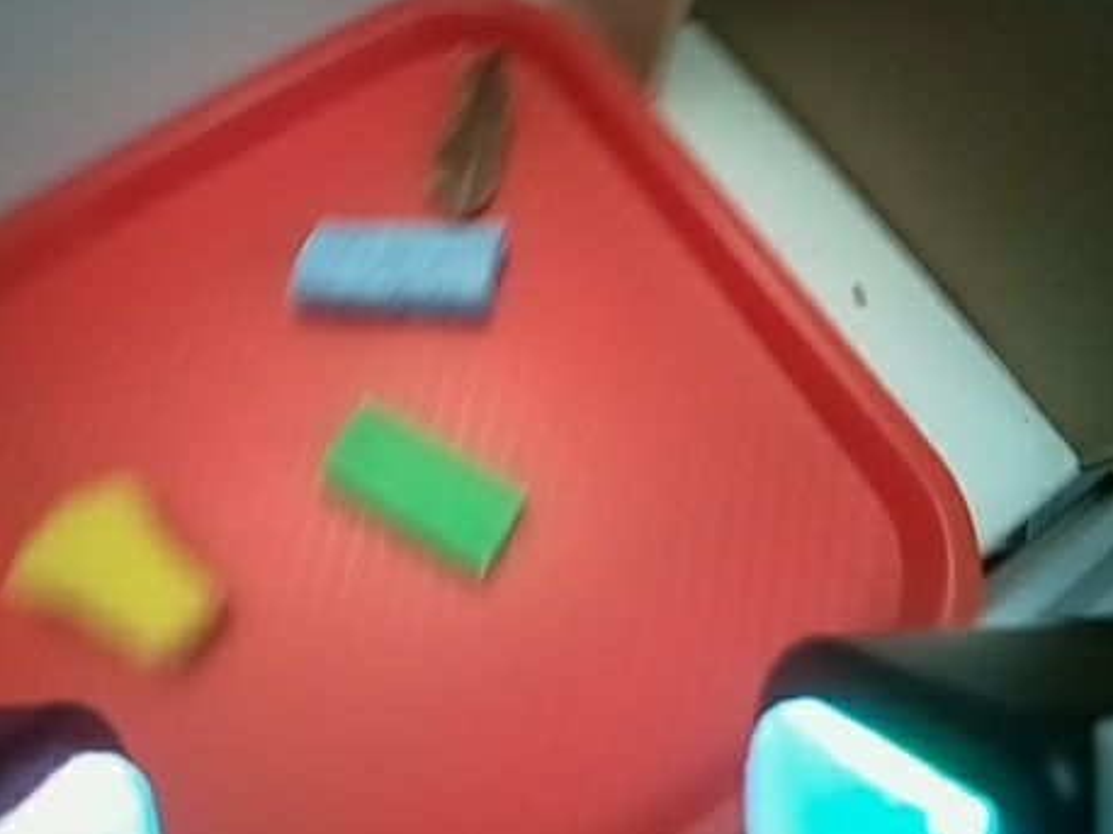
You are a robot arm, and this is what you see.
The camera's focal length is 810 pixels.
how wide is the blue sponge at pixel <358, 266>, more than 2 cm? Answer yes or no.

yes

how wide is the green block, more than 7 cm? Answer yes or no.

no

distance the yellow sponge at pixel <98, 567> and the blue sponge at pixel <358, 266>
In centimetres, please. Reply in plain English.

13.3 cm

